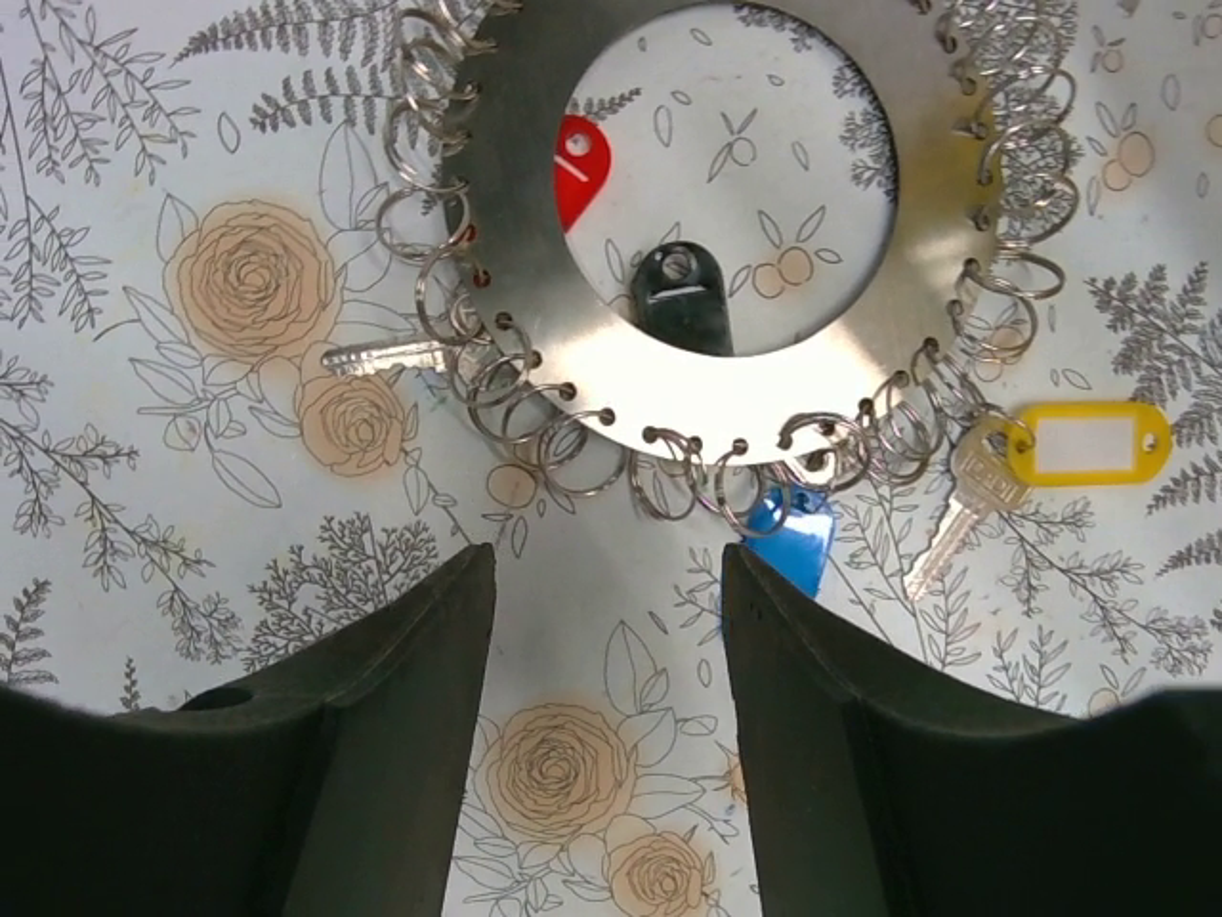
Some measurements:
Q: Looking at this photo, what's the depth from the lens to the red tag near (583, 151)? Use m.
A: around 0.185 meters
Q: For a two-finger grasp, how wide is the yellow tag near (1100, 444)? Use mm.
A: around 21 millimeters
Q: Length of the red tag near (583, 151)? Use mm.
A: around 26 millimeters
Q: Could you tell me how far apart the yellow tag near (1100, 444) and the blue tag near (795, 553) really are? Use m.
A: around 0.088 meters
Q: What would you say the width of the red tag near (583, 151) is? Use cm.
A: around 1.3 centimeters
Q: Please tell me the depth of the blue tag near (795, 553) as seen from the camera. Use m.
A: around 0.193 meters
